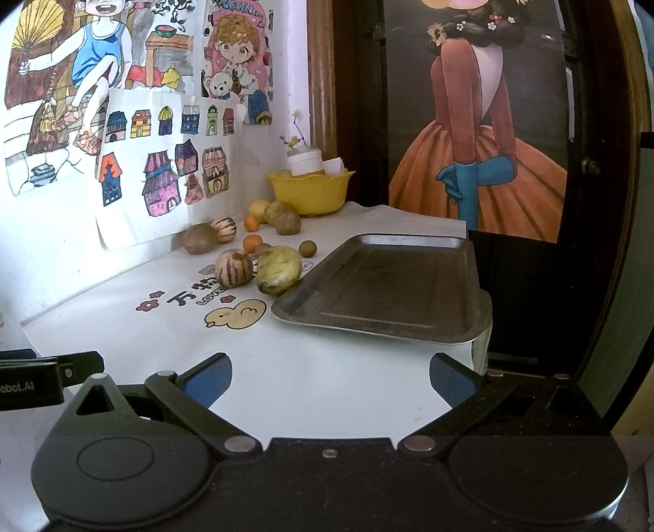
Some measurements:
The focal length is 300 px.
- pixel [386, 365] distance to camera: 24 cm
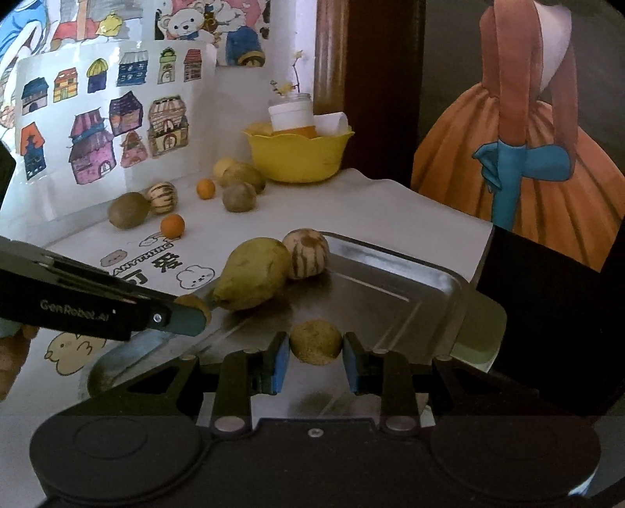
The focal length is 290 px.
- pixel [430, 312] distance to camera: 24 cm
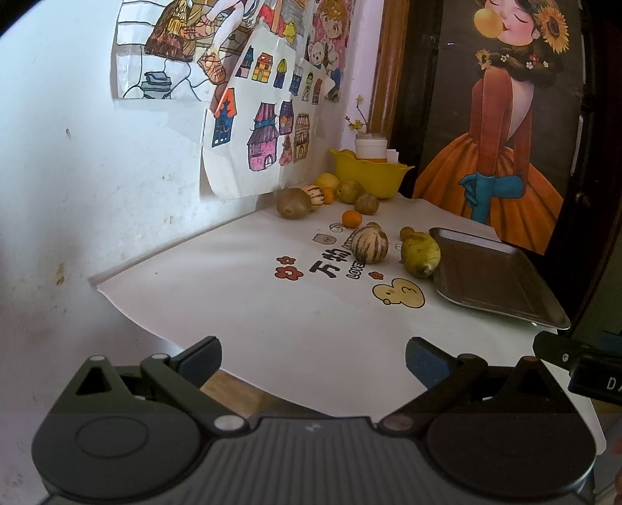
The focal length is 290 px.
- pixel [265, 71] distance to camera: 35 cm
